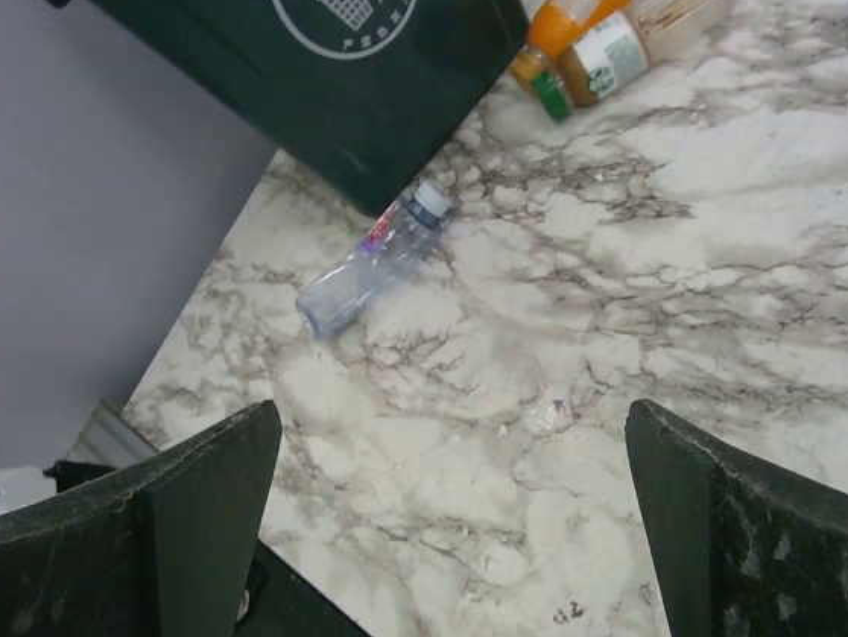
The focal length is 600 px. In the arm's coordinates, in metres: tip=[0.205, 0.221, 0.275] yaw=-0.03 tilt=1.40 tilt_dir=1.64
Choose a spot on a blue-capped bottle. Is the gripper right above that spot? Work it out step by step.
Blue-capped bottle: pixel (405, 234)
Spot straight below the gripper: (676, 558)
Error right in the picture ≈ -0.187 m
Error up in the picture ≈ 0.290 m
Picture right, in the arm's axes = (cos(yaw), sin(yaw)) = (cos(-0.03), sin(-0.03)) = (1.000, -0.030)
Picture up, in the arm's axes = (-sin(yaw), cos(yaw)) = (0.030, 1.000)
Move = error right × picture right + error up × picture up = -0.187 × (1.000, -0.030) + 0.290 × (0.030, 1.000) = (-0.178, 0.296) m
Target = tip + move = (0.205, 0.221) + (-0.178, 0.296) = (0.027, 0.517) m
Distance to move = √((-0.178)² + 0.296²) = 0.345 m
Lined up (within 0.02 m)? 0.345 ≥ 0.02, so no
